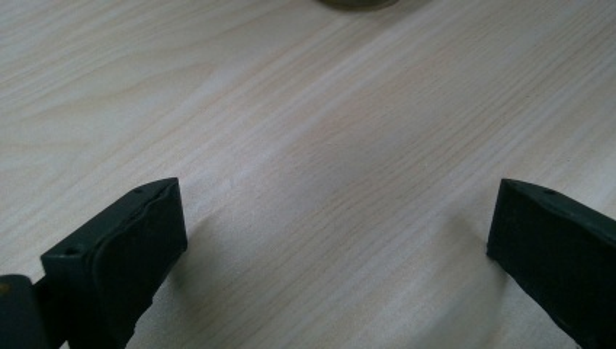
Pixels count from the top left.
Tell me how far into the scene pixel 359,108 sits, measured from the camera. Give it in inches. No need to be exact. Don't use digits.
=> Five inches.
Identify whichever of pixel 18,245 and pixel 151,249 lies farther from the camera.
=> Pixel 18,245.
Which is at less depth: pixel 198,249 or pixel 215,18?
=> Pixel 198,249.
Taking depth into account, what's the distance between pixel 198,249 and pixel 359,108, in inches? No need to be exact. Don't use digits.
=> Three inches.
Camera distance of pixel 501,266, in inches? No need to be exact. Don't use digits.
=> Four inches.
